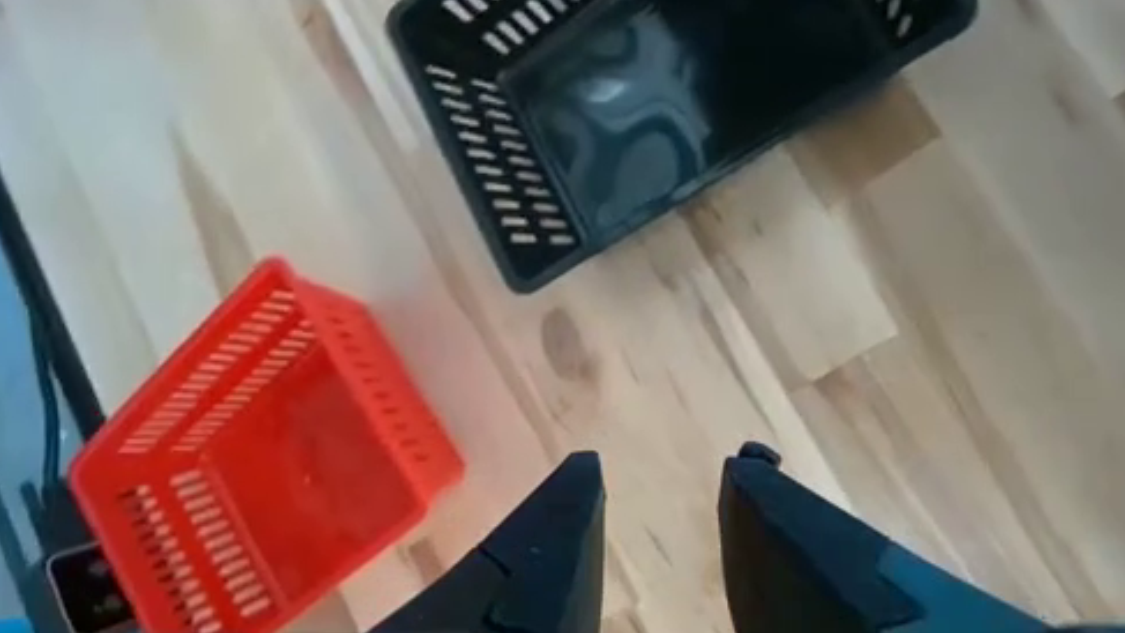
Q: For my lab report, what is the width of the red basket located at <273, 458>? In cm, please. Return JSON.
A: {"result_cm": 15.1}
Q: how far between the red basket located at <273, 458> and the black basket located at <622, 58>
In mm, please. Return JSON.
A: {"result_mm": 237}
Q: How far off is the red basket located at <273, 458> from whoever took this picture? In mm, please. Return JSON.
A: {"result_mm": 350}
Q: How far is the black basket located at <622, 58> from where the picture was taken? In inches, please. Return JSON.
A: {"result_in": 11.0}
